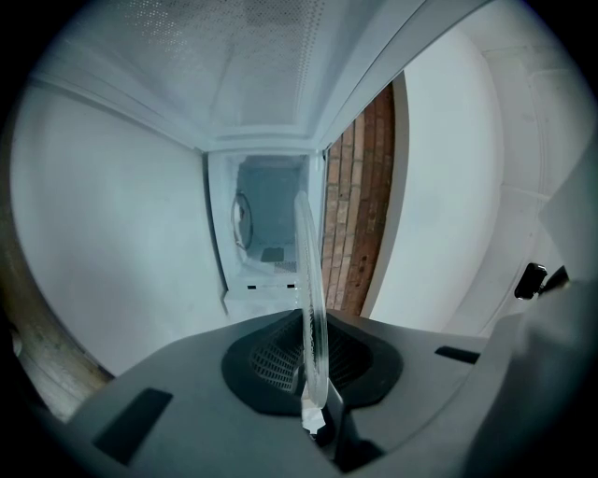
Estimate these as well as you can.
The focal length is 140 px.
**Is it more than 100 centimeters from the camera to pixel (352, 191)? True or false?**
False.

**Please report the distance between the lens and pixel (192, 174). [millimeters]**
Approximately 234 millimeters.

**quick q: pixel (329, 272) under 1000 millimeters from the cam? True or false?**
True.

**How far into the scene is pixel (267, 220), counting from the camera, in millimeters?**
Approximately 545 millimeters.

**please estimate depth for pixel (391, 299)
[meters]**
Approximately 0.770 meters.

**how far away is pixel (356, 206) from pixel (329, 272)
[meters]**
Approximately 0.385 meters.

